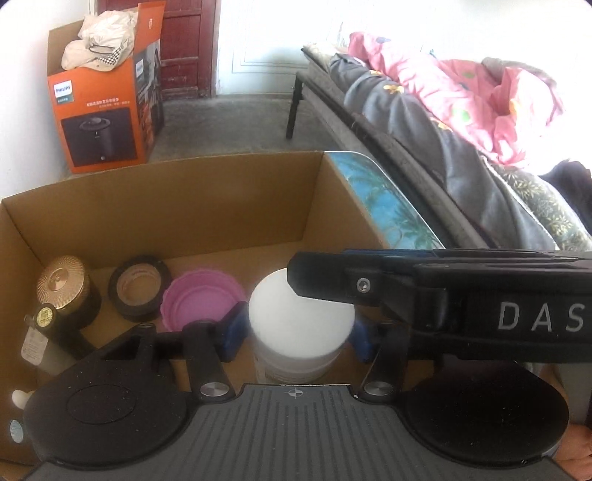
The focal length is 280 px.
Prompt: Distance from pixel (192,228) to the white jar located at (301,325)?
Response: I'd say 16.8 cm.

Prompt: the depth at pixel (481,179)?
Response: About 37.1 cm from the camera.

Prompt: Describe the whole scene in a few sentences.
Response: A black gripper reaches into an open cardboard box and holds a white, round-topped object, with several small items such as a roll of black tape lying nearby. Behind the box is a room with a concrete floor, an orange carton and a dark red door. On the right is a bed or cot piled with grey, pink and patterned fabric.

Prompt: Camera distance of the white jar located at (301,325)?
Response: I'd estimate 10.5 cm.

Prompt: What's the z-distance of the cardboard box located at (167,207) from the camera?
Response: Maybe 20.8 cm.

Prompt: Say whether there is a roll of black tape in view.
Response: Yes, there is a roll of black tape in view.

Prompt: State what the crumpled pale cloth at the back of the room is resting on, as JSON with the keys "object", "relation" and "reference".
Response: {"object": "crumpled pale cloth", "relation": "on", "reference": "orange carton"}

